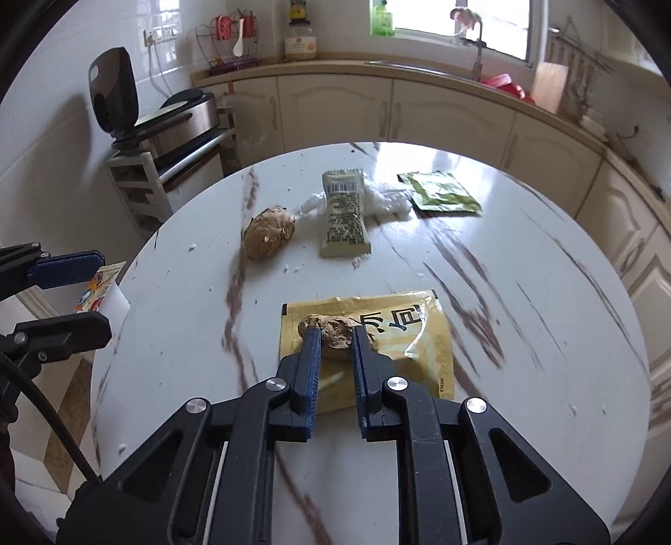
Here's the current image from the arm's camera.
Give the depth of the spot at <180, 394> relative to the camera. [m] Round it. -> It's 0.12 m away.
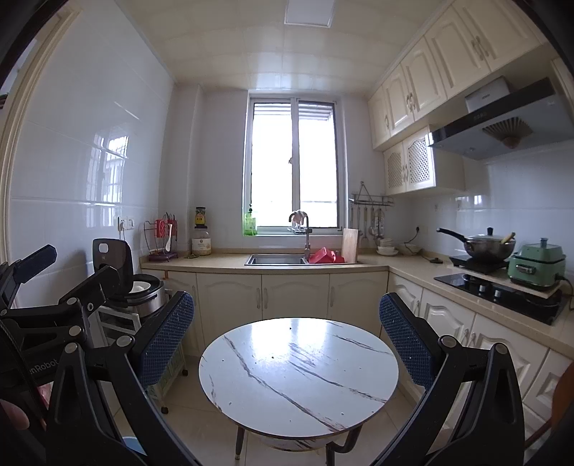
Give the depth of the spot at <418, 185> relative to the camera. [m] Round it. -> It's 1.28 m away.
